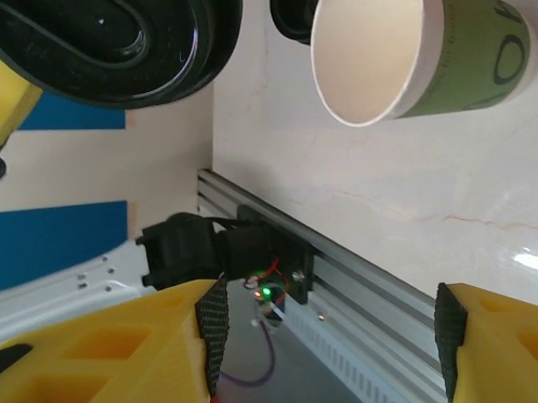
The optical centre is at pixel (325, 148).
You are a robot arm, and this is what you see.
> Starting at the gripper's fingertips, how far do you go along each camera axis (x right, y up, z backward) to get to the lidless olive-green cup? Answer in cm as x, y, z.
(4.5, 7.9, -8.6)
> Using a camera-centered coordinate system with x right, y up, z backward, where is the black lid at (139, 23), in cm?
(-5.7, 3.8, -13.0)
